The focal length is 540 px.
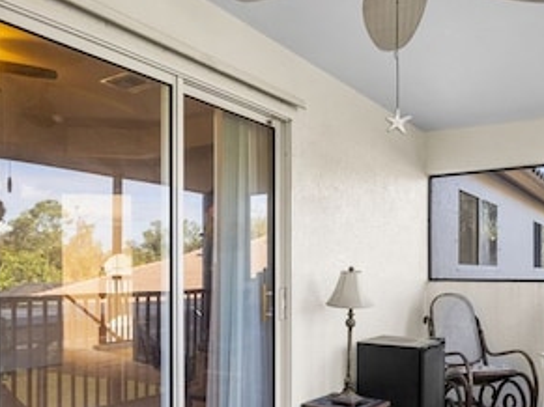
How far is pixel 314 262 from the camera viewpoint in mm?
3657

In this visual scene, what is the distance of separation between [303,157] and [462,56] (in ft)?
3.84

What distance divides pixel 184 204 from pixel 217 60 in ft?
2.53

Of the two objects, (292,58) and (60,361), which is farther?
(292,58)

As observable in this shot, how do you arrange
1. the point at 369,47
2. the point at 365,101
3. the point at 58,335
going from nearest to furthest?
1. the point at 58,335
2. the point at 369,47
3. the point at 365,101

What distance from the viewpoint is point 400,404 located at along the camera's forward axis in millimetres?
3530

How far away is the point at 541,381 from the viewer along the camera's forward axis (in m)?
4.47

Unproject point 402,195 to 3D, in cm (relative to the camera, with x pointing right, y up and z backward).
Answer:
(119, 6, -487)

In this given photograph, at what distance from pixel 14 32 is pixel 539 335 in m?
4.46

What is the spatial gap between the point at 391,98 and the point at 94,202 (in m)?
2.74

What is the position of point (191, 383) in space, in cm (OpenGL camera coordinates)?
(-42, -96, -277)

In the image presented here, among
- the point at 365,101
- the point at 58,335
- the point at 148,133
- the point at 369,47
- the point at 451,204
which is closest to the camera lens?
the point at 58,335

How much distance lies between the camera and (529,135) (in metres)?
4.78

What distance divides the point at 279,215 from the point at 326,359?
3.59 ft

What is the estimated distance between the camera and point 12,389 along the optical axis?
2001mm

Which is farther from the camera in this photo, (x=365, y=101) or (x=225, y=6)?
(x=365, y=101)

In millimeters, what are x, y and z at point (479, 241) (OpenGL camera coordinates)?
(2023, -386, -5139)

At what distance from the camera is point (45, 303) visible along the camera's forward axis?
215cm

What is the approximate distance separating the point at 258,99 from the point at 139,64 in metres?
0.85

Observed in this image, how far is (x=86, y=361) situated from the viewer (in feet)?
7.50

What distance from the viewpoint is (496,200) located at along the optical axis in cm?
516

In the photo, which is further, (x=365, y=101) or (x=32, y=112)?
(x=365, y=101)

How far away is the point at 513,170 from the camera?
4901 millimetres
